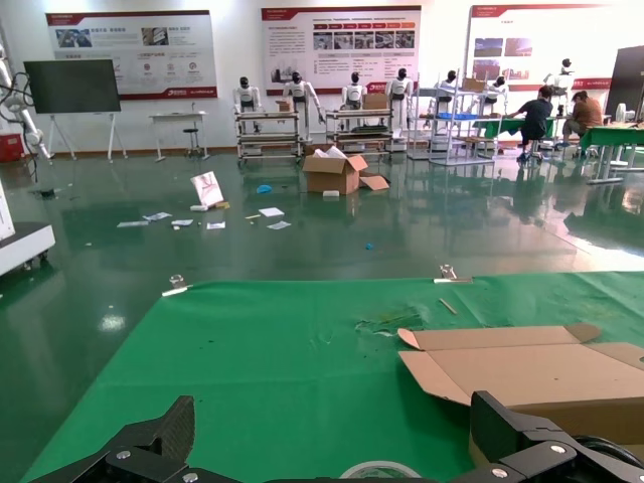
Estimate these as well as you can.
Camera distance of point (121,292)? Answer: Maybe 225.6 cm.
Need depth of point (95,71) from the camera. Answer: 551.3 cm from the camera.
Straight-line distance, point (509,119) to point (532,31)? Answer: Straight line: 141.0 cm.
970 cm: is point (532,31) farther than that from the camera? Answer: Nope.
